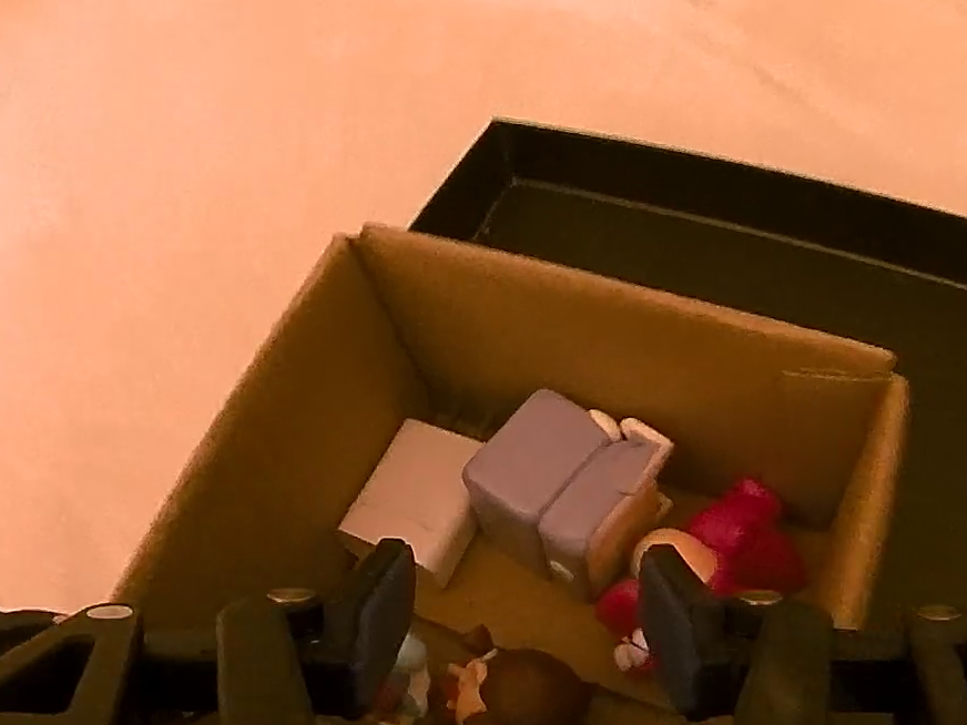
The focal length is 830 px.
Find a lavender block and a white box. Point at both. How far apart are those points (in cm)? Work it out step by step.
Lavender block: at (558, 484), depth ≈ 23.3 cm
White box: at (414, 507), depth ≈ 25.8 cm
Offset in the image plane ≈ 4.6 cm
Depth offset = 25.8 − 23.3 = 2.5 cm
Total distance = √(offset in the image plane² + depth offset²) = √(4.6² + 2.5²) = 5.2 cm
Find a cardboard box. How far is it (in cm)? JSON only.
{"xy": [303, 407], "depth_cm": 23.5}
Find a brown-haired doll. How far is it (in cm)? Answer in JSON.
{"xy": [525, 712], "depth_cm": 20.4}
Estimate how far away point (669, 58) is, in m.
0.402
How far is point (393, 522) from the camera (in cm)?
25.7
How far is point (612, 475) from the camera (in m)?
0.232
